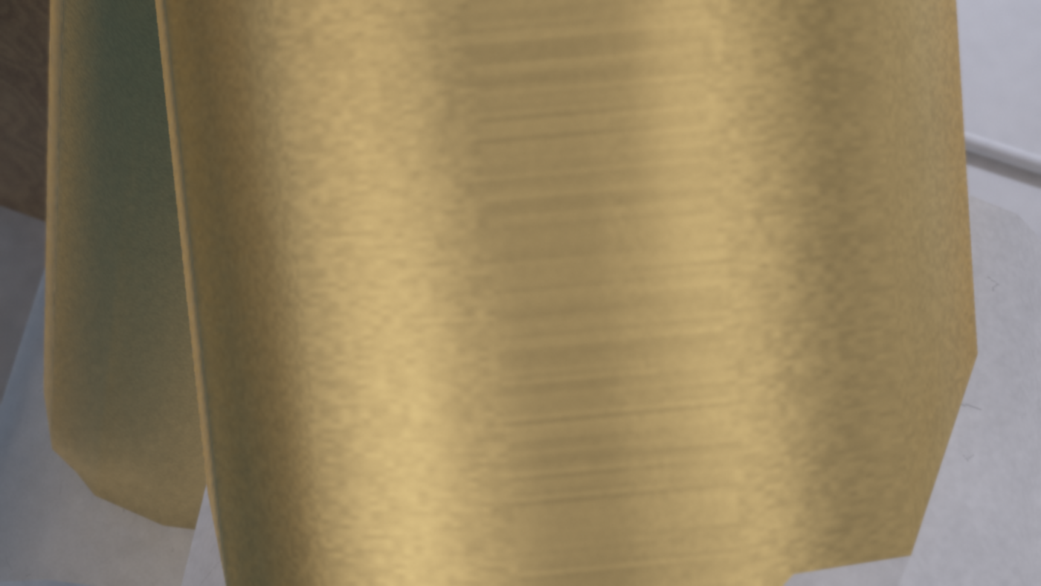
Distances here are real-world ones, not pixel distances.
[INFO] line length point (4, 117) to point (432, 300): 19.2 inches.
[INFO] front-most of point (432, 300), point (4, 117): Point (432, 300).
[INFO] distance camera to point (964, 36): 27.5 inches.
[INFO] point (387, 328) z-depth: 5.7 inches.
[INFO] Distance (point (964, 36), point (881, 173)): 22.8 inches.
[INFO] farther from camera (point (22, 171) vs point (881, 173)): Point (22, 171).
